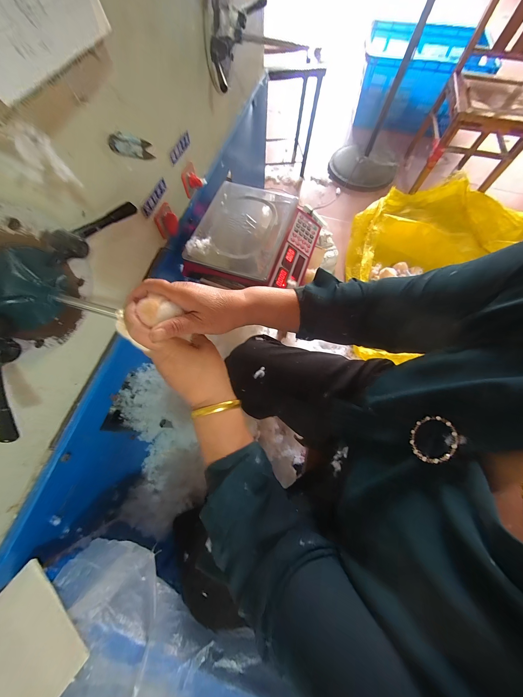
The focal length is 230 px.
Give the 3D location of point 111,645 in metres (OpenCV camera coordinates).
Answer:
(-0.230, 0.457, 0.357)

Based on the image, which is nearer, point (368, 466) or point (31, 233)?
point (368, 466)

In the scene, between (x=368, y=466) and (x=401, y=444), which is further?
(x=368, y=466)

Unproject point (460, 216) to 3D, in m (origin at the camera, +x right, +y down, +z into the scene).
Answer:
(1.236, -0.820, 1.441)

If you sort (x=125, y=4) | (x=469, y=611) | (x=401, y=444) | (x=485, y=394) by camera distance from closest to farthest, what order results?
(x=469, y=611), (x=485, y=394), (x=401, y=444), (x=125, y=4)

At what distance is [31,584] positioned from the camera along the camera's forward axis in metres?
0.378

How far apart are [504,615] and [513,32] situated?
2339 millimetres

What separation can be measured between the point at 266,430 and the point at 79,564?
1.830 ft

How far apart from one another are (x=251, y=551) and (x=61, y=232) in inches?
17.94

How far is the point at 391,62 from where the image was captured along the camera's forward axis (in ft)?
4.326

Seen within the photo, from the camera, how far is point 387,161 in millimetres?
1471

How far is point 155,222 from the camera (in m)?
0.523

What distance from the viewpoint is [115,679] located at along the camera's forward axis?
339 millimetres

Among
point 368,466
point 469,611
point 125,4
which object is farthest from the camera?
point 125,4

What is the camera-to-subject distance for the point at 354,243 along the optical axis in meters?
1.230

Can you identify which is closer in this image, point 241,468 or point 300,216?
point 241,468

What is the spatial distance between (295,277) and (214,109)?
493 millimetres

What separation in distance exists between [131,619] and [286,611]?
1.242 feet

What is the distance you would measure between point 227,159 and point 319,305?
4.861 ft

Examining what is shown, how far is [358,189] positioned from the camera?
1450 millimetres

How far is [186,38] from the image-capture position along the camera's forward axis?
473 millimetres

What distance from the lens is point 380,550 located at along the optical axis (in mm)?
182

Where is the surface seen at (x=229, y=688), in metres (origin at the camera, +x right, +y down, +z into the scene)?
(-0.046, 0.497, 0.339)
